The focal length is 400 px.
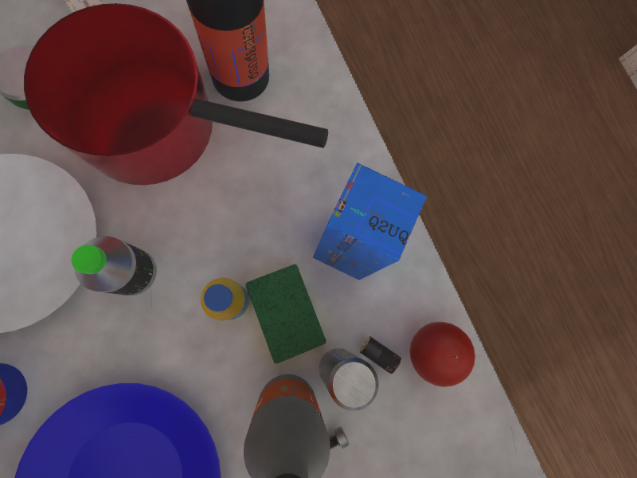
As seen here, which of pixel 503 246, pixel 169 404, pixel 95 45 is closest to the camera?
pixel 169 404

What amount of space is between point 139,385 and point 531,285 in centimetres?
114.8

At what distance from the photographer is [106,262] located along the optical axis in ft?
1.448

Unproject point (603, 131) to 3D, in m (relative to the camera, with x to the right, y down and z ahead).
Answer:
(0.959, -0.361, 1.362)

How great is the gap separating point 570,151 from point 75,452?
4.974ft

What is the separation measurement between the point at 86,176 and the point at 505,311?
114.6 cm

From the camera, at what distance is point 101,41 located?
1.795ft

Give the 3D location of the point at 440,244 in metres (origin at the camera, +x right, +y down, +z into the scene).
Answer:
(0.376, 0.018, 1.245)

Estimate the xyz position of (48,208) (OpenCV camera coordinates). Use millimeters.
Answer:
(-372, -42, 557)

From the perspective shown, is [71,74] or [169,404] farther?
[71,74]

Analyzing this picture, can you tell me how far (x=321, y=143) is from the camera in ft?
1.506

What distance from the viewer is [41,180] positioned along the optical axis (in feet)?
1.820

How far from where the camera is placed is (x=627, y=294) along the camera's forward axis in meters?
1.261

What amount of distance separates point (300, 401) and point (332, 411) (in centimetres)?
18.3

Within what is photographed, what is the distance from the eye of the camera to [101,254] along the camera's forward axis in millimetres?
430

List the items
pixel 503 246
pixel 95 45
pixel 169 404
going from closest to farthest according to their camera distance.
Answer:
pixel 169 404 → pixel 95 45 → pixel 503 246

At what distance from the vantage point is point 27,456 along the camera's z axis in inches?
18.95

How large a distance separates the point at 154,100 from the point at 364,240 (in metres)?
0.418

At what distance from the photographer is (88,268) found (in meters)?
0.424

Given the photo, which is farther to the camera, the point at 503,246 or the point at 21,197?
the point at 503,246

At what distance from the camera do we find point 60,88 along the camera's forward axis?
53.9 centimetres

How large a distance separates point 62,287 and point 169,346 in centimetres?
15.8
